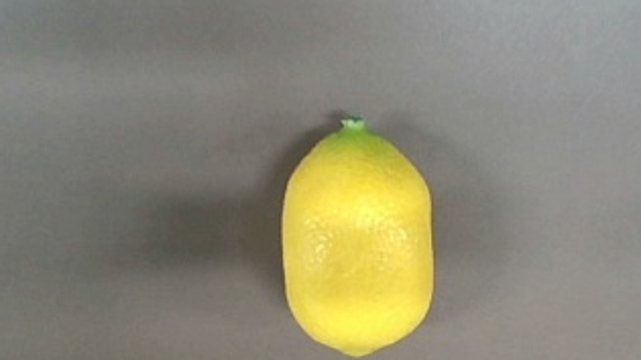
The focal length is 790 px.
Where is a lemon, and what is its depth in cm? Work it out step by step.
Position in the image: (355, 220)
Edge pixels: (283, 236), (430, 236)
Span in the image = 430 - 283 = 147 px
Actual span ~ 5.4 cm
Distance from the camera = focal length * actual span / span in the image = 790 * 5.4 / 147 = 29.0 cm
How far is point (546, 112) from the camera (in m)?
0.33
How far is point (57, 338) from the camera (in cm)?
34.8
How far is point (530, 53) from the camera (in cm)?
32.3
